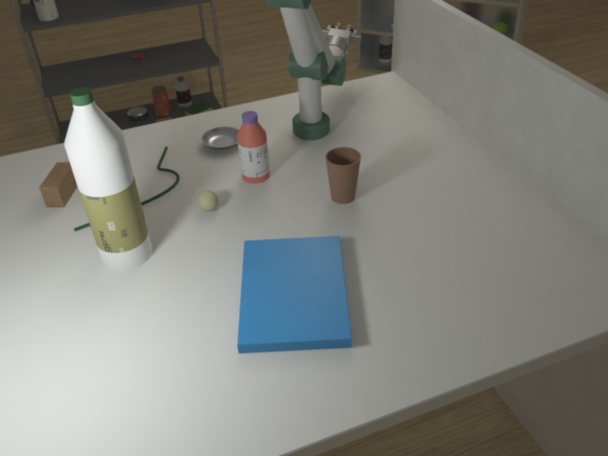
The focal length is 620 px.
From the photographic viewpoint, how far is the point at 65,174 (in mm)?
1217

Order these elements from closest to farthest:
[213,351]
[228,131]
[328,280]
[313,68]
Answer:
1. [213,351]
2. [328,280]
3. [313,68]
4. [228,131]

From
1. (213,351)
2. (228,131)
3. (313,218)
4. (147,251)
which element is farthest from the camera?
(228,131)

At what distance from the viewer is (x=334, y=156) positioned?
3.855 ft

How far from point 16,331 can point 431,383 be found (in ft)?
2.065

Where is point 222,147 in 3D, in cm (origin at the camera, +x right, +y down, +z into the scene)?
(-17.4, -17.3, 133.2)

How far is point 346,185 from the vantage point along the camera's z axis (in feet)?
3.785

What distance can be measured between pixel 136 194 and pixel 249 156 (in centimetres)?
27.3

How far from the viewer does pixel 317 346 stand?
0.906 m

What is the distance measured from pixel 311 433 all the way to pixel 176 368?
22.2cm

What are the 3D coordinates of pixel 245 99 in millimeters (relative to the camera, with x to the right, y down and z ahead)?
(-268, -593, 2874)

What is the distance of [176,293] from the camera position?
1.014m

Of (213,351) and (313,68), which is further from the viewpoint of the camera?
(313,68)

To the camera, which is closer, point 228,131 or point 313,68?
point 313,68

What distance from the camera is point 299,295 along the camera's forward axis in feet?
3.185

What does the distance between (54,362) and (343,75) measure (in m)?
0.846

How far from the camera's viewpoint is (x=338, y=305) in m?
0.951

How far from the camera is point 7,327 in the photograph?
3.185 feet

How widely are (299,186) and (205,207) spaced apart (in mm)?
195

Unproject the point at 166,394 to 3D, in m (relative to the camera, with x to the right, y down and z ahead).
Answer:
(-0.189, 0.229, 0.859)

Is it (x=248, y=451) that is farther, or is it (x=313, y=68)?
(x=313, y=68)

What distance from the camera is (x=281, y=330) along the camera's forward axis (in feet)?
3.004

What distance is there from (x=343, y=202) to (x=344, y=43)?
453mm
